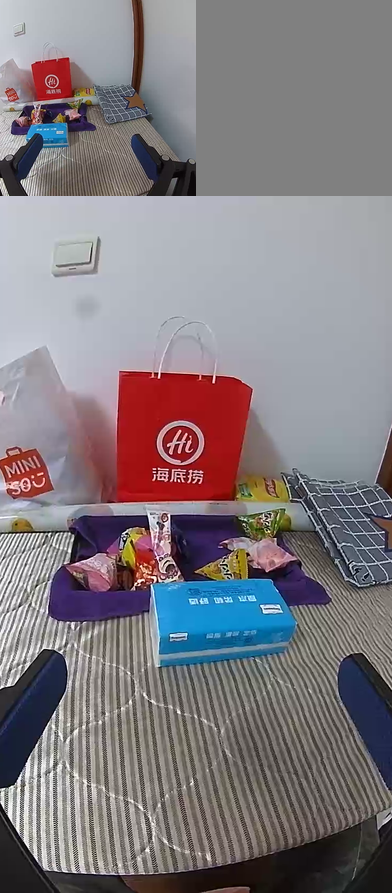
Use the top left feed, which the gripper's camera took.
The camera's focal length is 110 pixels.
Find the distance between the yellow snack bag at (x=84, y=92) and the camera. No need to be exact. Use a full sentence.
The yellow snack bag at (x=84, y=92) sits 72 cm from the camera.
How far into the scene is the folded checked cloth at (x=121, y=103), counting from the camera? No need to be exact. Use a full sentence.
The folded checked cloth at (x=121, y=103) appears at a camera distance of 61 cm.
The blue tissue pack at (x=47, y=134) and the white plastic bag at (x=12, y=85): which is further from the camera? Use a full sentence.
Looking at the blue tissue pack at (x=47, y=134) and the white plastic bag at (x=12, y=85), the one further back is the white plastic bag.
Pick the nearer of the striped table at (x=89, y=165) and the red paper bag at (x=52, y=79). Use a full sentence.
Of the striped table at (x=89, y=165) and the red paper bag at (x=52, y=79), the lower depth value goes to the striped table.
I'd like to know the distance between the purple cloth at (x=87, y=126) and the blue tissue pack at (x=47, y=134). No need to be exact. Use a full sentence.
In the real scene, the purple cloth at (x=87, y=126) and the blue tissue pack at (x=47, y=134) are separated by 17 cm, point to point.
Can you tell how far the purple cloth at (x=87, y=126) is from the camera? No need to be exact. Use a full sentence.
In this image, the depth of the purple cloth at (x=87, y=126) is roughly 46 cm.
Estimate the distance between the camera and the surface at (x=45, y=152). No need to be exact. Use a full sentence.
In camera coordinates, the surface at (x=45, y=152) has a depth of 32 cm.
